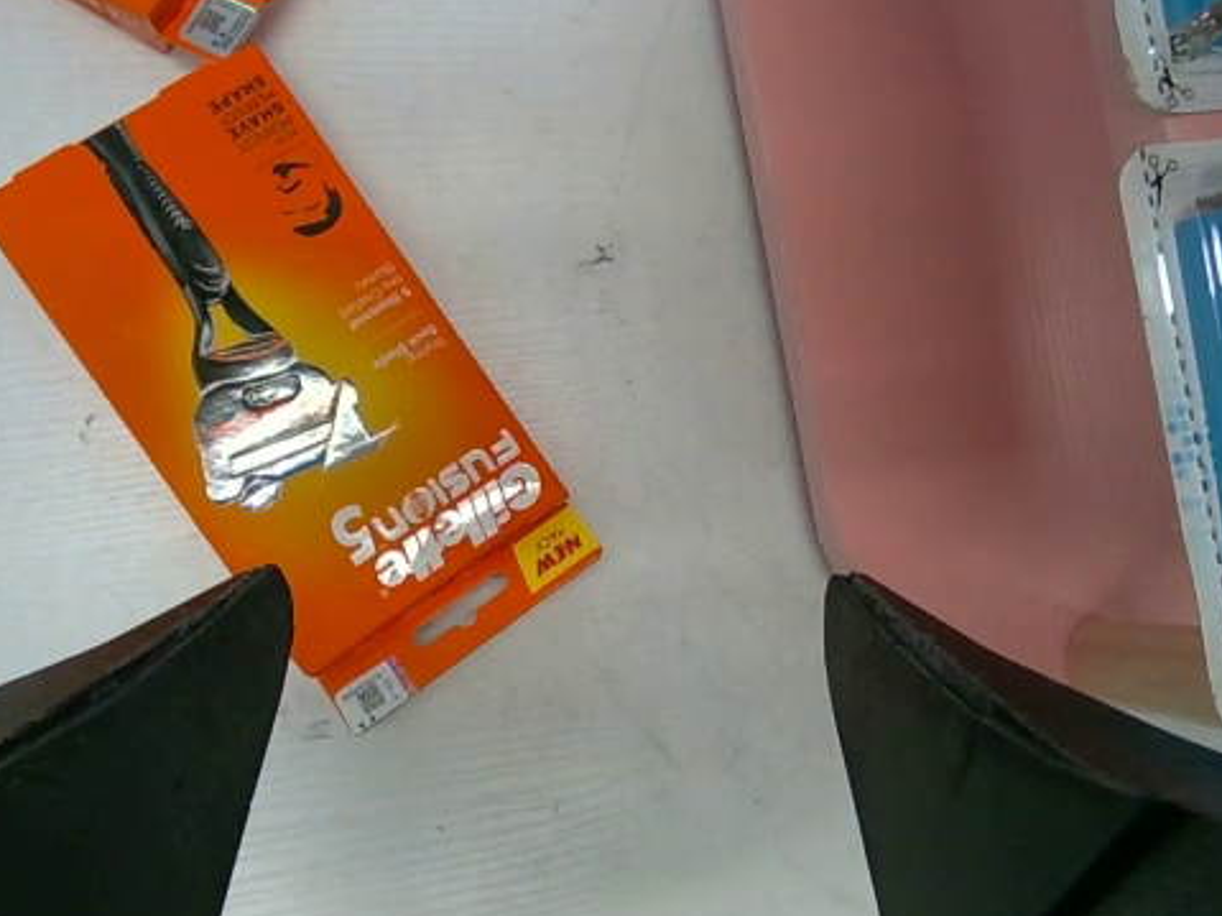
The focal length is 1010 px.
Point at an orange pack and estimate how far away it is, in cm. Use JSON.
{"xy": [200, 246], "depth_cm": 30.7}
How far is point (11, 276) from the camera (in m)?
0.317
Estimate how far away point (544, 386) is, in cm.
34.8
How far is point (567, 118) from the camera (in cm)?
35.6
